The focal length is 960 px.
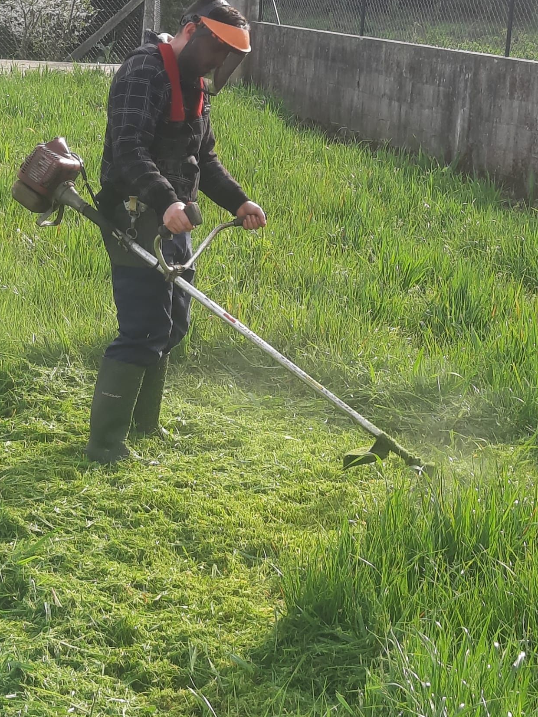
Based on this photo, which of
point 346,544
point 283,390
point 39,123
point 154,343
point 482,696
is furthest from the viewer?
point 39,123

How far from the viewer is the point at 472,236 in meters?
6.07

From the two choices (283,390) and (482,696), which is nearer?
(482,696)

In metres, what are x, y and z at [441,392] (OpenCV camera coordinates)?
(0.75, 0.15, 4.23)

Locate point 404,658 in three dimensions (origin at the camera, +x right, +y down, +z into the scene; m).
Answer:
(0.31, 0.68, 2.22)

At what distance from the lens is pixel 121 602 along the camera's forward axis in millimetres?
2865

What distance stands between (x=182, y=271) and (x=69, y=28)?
547 inches

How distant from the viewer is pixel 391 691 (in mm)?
2229

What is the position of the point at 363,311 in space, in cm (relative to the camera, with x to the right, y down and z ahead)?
(49, -24, 501)

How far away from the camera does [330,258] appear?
5.54 meters

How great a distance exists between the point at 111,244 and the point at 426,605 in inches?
69.6

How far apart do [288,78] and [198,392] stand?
7.73 m

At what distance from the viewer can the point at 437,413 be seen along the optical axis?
416 centimetres

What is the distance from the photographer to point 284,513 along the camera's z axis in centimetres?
345

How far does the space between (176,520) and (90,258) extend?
236cm

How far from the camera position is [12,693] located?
2.37 meters

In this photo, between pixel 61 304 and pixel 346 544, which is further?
pixel 61 304

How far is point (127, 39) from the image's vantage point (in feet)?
57.7

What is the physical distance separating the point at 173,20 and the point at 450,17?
1346 centimetres

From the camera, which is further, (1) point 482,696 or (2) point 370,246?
(2) point 370,246

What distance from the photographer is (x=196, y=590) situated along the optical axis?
9.68 feet

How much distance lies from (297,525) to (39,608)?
992 millimetres

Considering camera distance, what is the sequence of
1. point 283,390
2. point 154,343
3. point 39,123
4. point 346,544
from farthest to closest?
point 39,123 → point 283,390 → point 154,343 → point 346,544
